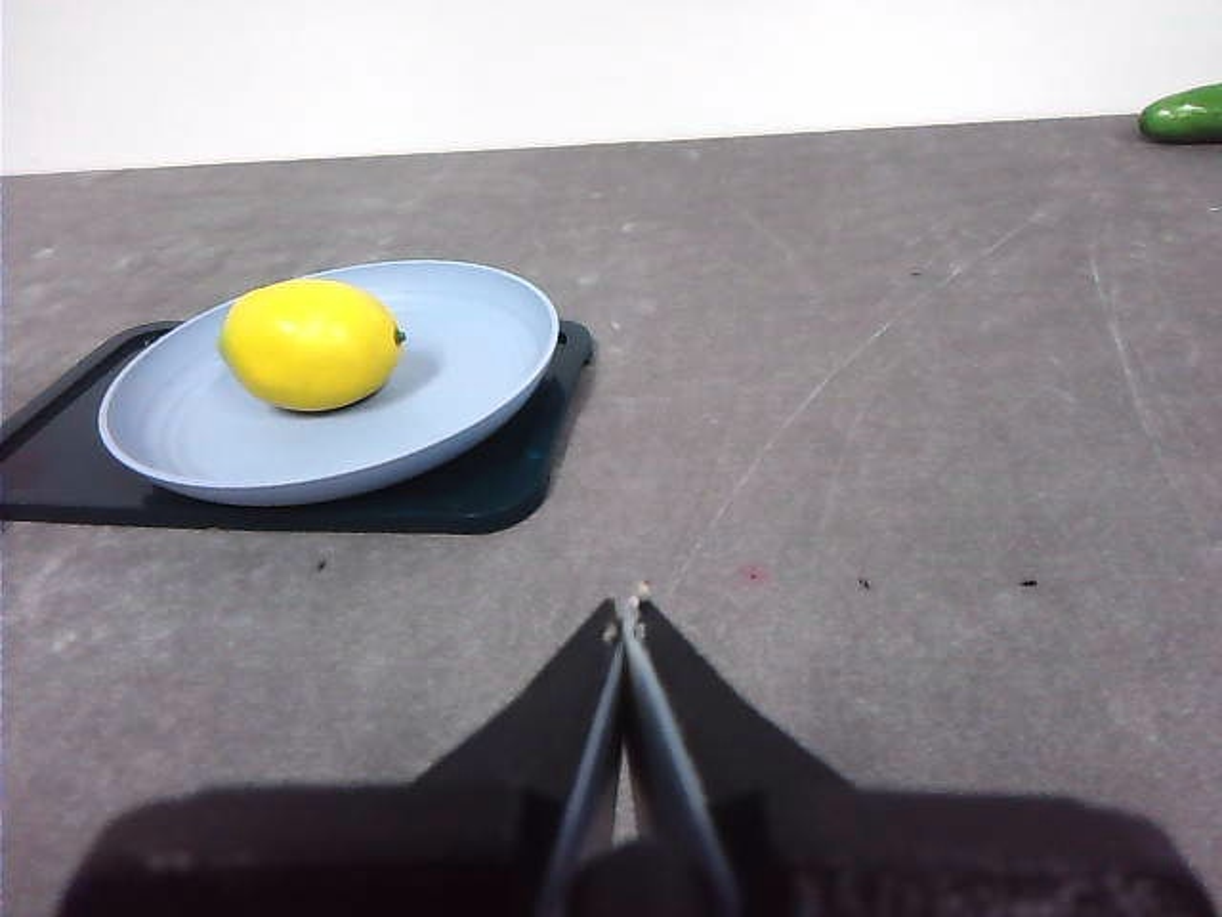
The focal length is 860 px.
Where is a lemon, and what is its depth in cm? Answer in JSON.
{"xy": [312, 344], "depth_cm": 36.0}
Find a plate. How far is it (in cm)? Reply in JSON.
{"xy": [180, 421], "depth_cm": 38.7}
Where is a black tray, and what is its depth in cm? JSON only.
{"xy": [62, 476], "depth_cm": 37.4}
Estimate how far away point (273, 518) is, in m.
0.343
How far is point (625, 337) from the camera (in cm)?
45.1
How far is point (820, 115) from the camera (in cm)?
71.4
